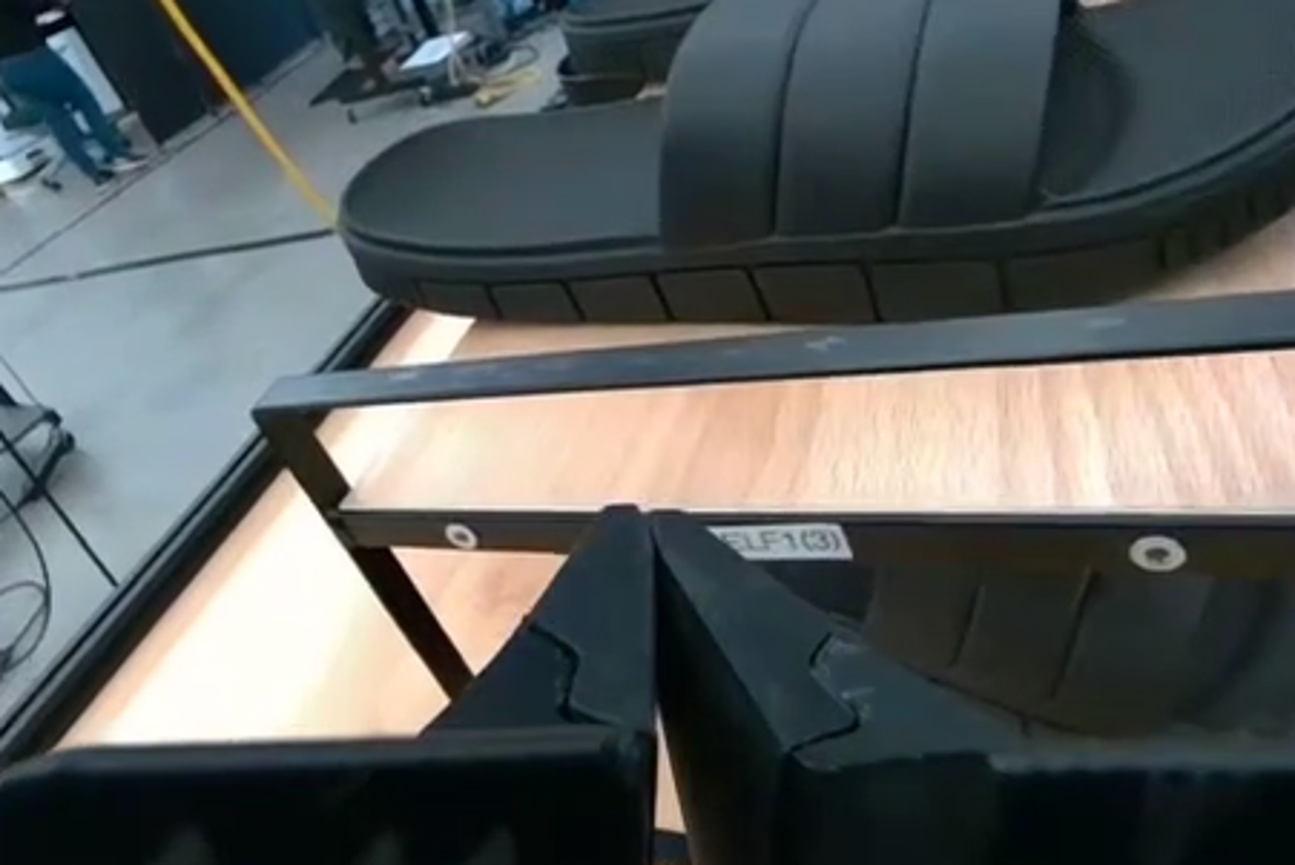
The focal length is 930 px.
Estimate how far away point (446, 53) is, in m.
4.20
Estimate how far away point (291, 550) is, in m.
0.47
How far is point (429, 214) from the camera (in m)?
0.27
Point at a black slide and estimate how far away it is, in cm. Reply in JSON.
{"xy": [934, 147], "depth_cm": 17.6}
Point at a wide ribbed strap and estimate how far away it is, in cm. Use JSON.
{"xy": [862, 64], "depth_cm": 18.3}
